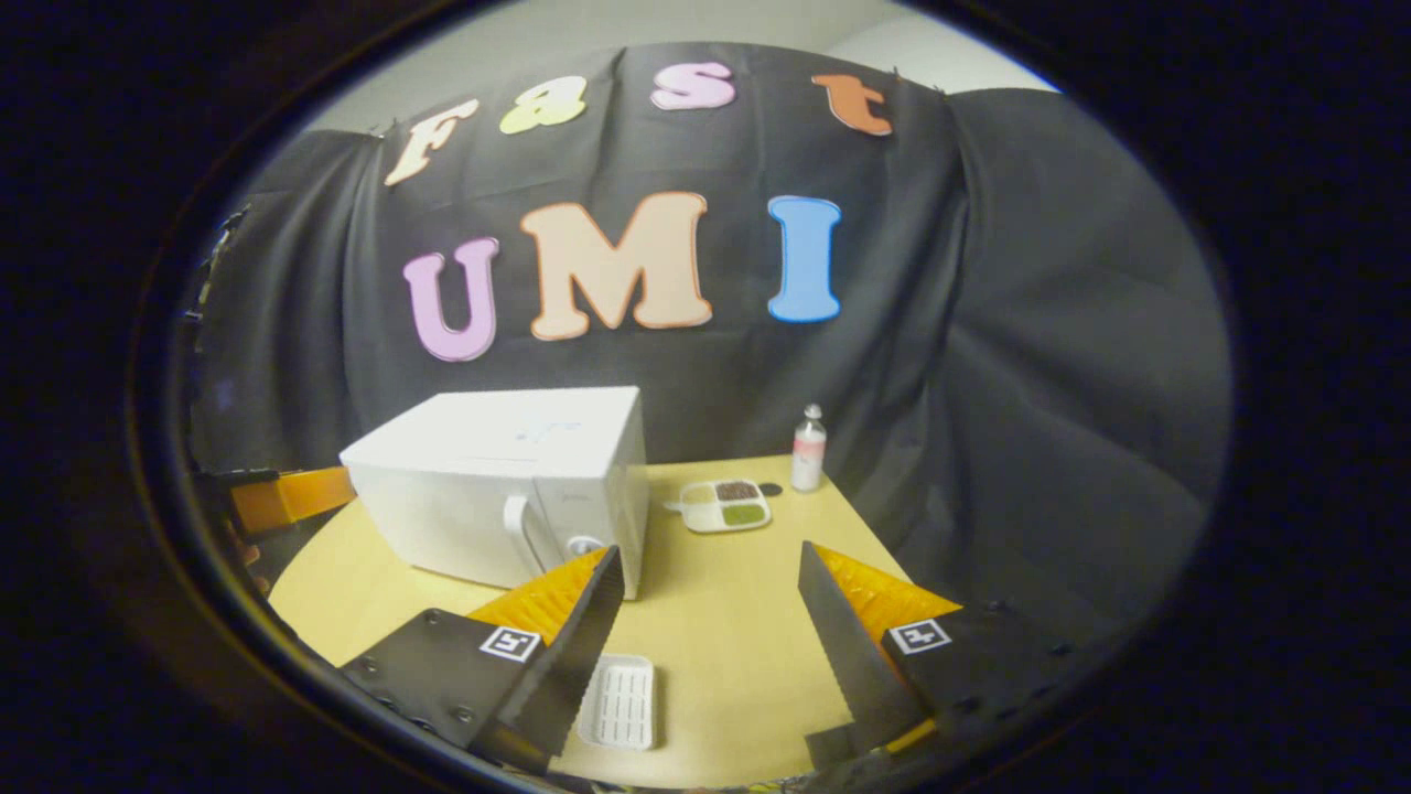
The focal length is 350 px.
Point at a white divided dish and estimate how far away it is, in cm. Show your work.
Location: (725, 503)
Edges: (674, 510), (766, 502)
Apparent span = sqrt((766 - 674)**2 + (510 - 502)**2) = 92 px
Real span ~ 16.9 cm
Distance from the camera = focal length * real span / apparent span = 350 * 16.9 / 92 = 64.3 cm
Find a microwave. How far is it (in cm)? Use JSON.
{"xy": [506, 480], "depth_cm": 31.1}
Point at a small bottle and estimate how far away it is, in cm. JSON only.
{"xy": [808, 447], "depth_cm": 63.4}
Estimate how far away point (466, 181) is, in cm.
49.5
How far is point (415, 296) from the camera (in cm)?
59.3
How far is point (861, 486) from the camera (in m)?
0.897
